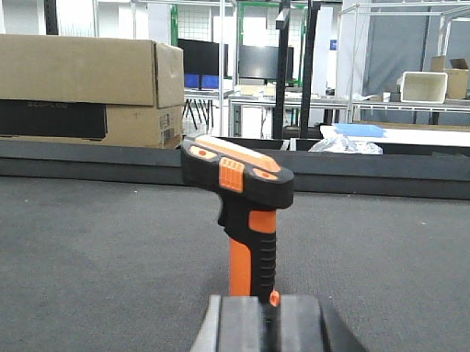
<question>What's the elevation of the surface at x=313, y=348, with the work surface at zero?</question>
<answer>7.5 in</answer>
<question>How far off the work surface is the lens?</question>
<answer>9.7 in</answer>
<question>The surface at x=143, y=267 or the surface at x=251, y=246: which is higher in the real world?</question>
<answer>the surface at x=251, y=246</answer>
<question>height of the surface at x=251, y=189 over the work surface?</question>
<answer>5.8 in</answer>
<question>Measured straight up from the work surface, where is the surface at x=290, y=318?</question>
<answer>7.6 in</answer>
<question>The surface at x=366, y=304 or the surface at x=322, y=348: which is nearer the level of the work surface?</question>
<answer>the surface at x=366, y=304</answer>
